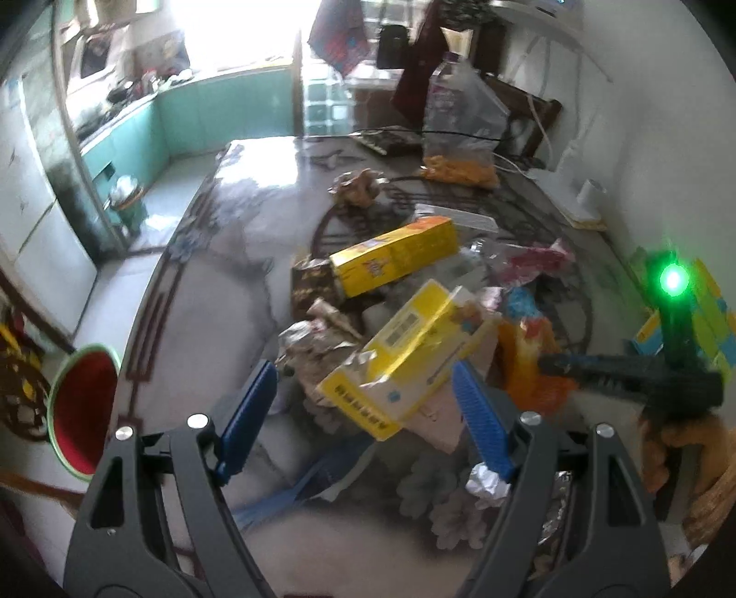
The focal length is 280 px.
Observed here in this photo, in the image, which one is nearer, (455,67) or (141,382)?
(141,382)

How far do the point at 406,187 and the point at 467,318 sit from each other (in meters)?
0.330

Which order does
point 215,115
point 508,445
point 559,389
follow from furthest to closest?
1. point 215,115
2. point 559,389
3. point 508,445

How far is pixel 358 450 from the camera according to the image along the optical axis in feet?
0.713

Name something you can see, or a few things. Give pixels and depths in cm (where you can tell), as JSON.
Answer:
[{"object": "red bin", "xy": [83, 410]}, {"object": "flattened yellow box", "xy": [405, 357], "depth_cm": 21.1}, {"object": "marble table", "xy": [207, 318], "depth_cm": 28.6}]

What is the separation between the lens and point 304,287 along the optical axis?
28.9 centimetres

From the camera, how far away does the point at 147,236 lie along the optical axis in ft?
4.632

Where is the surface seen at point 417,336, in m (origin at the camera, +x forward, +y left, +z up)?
(0.221, -0.040, -0.038)

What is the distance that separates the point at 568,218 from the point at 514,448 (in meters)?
0.613

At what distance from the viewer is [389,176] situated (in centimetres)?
50.5

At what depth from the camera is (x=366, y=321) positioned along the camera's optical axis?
292mm

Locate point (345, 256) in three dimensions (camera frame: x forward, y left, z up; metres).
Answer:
(0.282, 0.021, 0.032)

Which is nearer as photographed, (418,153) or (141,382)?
(141,382)

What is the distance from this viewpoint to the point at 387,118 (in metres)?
0.984

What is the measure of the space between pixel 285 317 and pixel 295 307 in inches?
1.02

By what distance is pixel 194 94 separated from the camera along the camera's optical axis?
1694 millimetres

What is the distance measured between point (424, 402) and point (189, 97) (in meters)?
2.830

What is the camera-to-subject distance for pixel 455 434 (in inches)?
8.10
